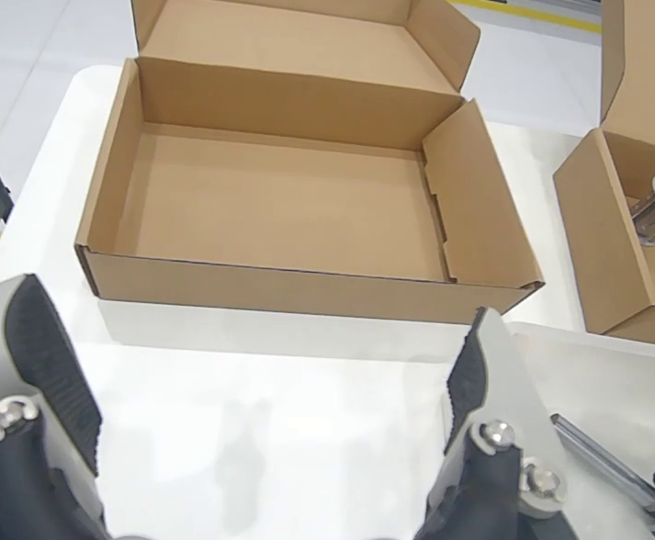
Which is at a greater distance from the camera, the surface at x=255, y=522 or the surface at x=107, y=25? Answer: The surface at x=107, y=25
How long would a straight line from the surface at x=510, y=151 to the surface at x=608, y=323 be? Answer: 226 mm
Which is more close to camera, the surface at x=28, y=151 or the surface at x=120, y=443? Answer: The surface at x=120, y=443
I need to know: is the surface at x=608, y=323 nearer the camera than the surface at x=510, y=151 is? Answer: Yep
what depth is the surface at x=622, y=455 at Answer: 365 mm
